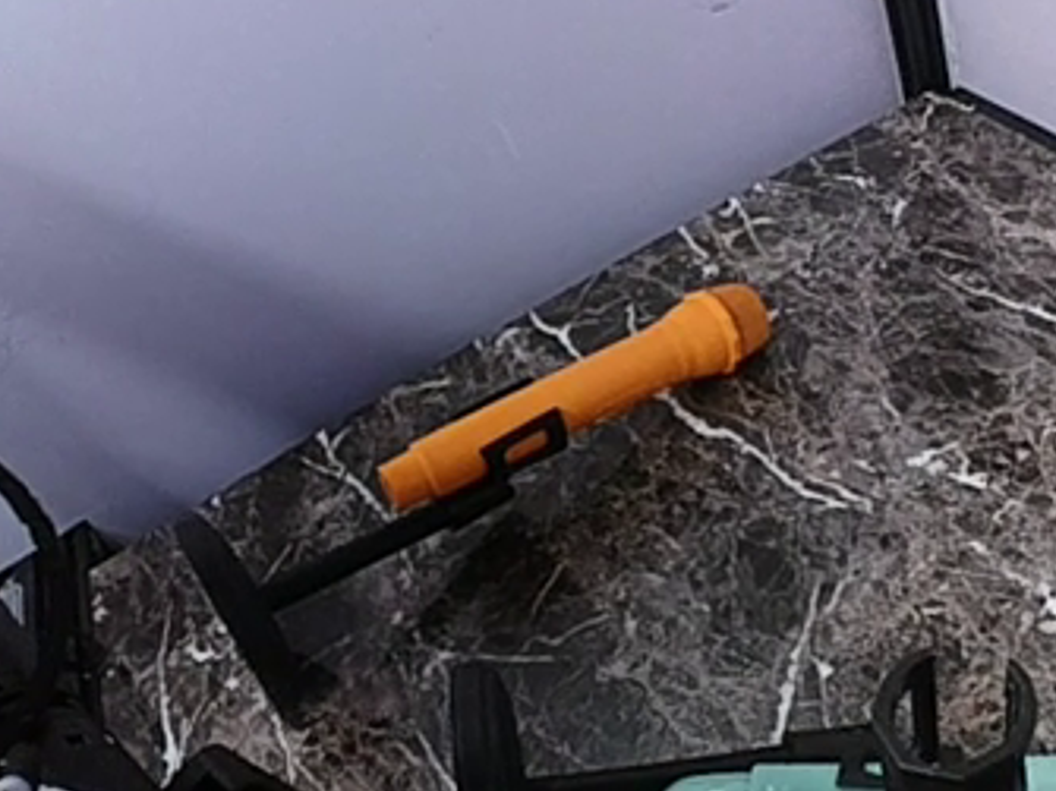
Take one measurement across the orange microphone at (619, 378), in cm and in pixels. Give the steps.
Physical span ≈ 23.0 cm
Edges: (389, 493), (764, 306)
Span in pixels = √((764 - 389)² + (493 - 306)²) = 419 px
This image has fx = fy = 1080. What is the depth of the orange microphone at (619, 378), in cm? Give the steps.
Depth = focal length · physical span / span in pixels = 1080 · 23.0 / 419 = 59.3 cm
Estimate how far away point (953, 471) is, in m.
0.52
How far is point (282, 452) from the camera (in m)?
0.76
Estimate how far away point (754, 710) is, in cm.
45.9
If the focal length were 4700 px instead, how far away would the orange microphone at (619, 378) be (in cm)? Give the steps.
Depth = focal length · physical span / span in pixels = 4700 · 23.0 / 419 = 258.0 cm
